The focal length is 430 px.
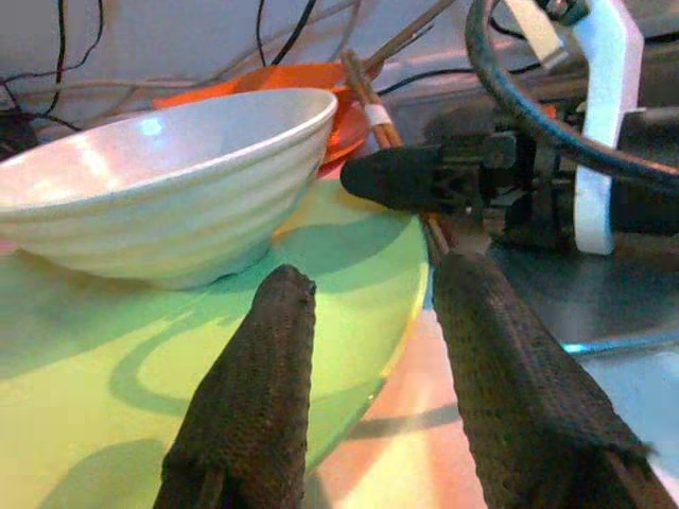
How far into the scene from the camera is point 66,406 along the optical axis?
15.0cm

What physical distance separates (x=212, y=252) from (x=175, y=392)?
0.054 metres

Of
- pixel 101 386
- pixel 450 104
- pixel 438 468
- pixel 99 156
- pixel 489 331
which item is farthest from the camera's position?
pixel 450 104

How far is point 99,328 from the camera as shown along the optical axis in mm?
185

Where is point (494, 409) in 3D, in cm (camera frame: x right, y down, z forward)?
(2.4, 2.4, 6.7)

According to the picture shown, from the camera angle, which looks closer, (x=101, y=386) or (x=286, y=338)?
(x=286, y=338)

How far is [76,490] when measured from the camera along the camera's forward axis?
0.121 metres

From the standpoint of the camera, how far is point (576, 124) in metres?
0.156

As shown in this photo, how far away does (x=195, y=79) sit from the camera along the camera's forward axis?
502 mm

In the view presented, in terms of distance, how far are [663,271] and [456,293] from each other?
0.135m

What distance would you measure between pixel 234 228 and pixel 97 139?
131 millimetres

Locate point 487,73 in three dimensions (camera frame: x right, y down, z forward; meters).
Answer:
(0.036, -0.044, 0.103)

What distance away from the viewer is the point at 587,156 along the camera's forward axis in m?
0.100

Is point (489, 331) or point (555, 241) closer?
point (489, 331)

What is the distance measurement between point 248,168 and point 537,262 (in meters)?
0.127

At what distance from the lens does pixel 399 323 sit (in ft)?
0.495

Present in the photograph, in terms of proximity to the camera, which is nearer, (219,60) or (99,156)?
(99,156)

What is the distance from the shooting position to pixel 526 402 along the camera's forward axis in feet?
0.193

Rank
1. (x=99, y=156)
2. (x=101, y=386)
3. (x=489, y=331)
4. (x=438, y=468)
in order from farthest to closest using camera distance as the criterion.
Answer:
(x=99, y=156)
(x=101, y=386)
(x=438, y=468)
(x=489, y=331)

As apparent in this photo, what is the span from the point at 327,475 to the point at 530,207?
0.124m

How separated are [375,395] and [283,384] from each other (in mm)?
70

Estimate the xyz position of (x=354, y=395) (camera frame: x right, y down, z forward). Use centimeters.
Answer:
(0.5, 4.3, 13.3)

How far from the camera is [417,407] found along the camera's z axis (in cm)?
14.2
